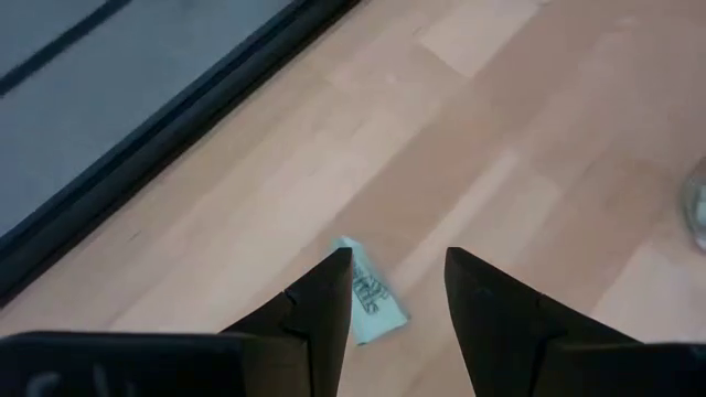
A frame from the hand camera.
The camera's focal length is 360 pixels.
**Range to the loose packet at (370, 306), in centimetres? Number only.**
18.6

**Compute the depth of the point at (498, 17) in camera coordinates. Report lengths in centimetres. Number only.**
24.1

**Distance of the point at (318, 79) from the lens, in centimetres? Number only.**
22.7

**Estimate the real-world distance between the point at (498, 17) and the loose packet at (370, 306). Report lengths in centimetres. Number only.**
20.9

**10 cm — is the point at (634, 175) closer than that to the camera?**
no

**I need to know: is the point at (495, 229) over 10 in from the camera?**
no

